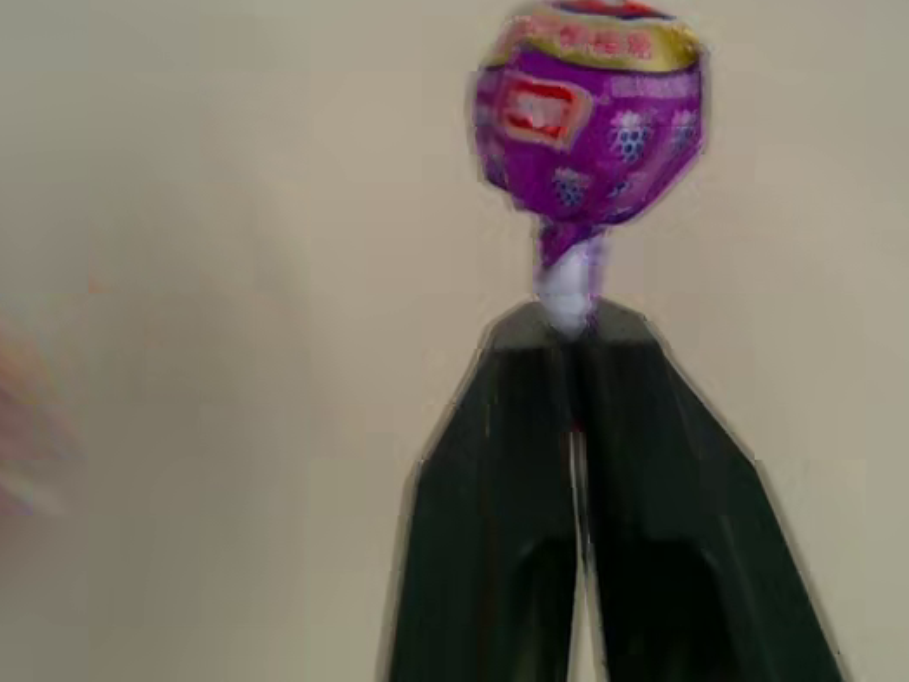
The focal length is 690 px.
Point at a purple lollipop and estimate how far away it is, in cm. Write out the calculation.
Location: (588, 111)
Edges: (476, 81), (657, 200)
Span in pixels = √((657 - 476)² + (200 - 81)²) = 217 px
Physical span ≈ 2.6 cm
Distance from the camera = focal length × physical span / span in pixels = 690 × 2.6 / 217 = 8.3 cm
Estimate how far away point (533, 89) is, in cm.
7.9
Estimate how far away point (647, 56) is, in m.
0.079
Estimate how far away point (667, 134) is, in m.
0.079
